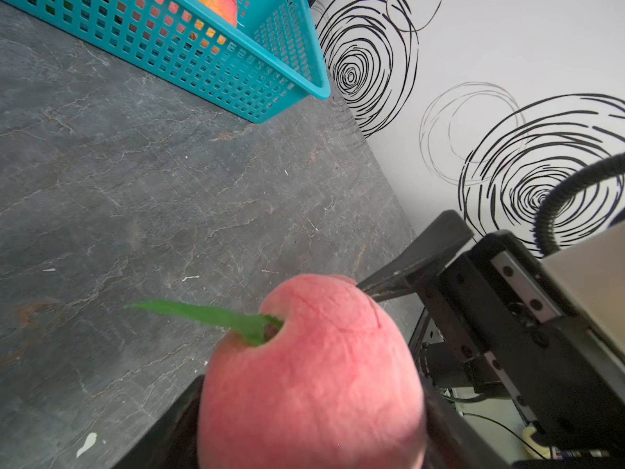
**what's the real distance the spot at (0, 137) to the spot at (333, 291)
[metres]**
0.255 meters

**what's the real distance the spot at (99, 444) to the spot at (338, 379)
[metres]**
0.189 meters

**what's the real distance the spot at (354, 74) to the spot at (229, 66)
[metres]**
0.503 meters

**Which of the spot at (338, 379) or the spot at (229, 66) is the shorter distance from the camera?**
the spot at (338, 379)

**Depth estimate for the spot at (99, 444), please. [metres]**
0.158 meters

